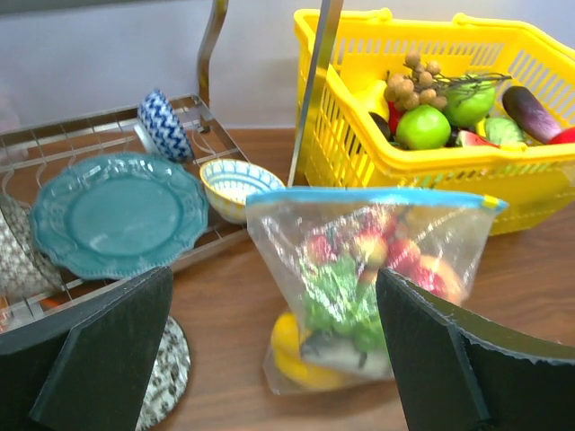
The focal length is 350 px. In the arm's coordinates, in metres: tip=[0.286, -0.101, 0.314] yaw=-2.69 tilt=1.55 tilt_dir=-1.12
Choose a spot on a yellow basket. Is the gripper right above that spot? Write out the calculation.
Yellow basket: at (348, 153)
Spot straight below the gripper: (246, 422)
Error right in the picture ≈ 0.092 m
Error up in the picture ≈ 0.252 m
Picture right, in the arm's axes = (cos(yaw), sin(yaw)) = (cos(-2.69), sin(-2.69)) = (-0.900, -0.436)
Picture up, in the arm's axes = (-sin(yaw), cos(yaw)) = (0.436, -0.900)
Move = error right × picture right + error up × picture up = 0.092 × (-0.900, -0.436) + 0.252 × (0.436, -0.900) = (0.027, -0.267) m
Target = tip + move = (0.286, -0.101) + (0.027, -0.267) = (0.313, -0.368) m
Distance to move = √(0.027² + (-0.267)²) = 0.268 m
Lined up (within 0.02 m)? 0.268 ≥ 0.02, so no
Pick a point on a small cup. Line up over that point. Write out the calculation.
Small cup: at (166, 139)
Spot straight below the gripper: (246, 422)
Error right in the picture ≈ -0.141 m
Error up in the picture ≈ 0.323 m
Picture right, in the arm's axes = (cos(yaw), sin(yaw)) = (cos(-2.69), sin(-2.69)) = (-0.900, -0.436)
Picture up, in the arm's axes = (-sin(yaw), cos(yaw)) = (0.436, -0.900)
Move = error right × picture right + error up × picture up = -0.141 × (-0.900, -0.436) + 0.323 × (0.436, -0.900) = (0.268, -0.229) m
Target = tip + move = (0.286, -0.101) + (0.268, -0.229) = (0.554, -0.330) m
Distance to move = √(0.268² + (-0.229)²) = 0.353 m
Lined up before moving (within 0.02 m)? 0.353 ≥ 0.02, so no
